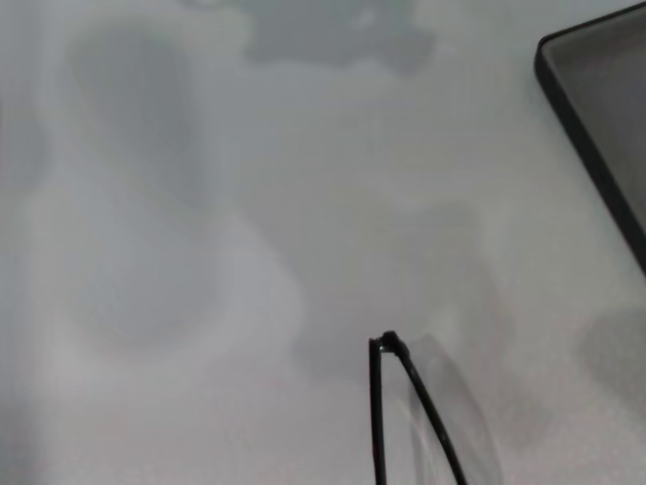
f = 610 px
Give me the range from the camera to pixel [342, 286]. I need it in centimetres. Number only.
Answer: 26.9
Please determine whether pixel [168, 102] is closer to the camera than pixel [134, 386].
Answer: No.
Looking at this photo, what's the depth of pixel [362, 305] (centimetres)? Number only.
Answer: 26.5
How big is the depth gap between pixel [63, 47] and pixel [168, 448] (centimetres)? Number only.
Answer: 7.3
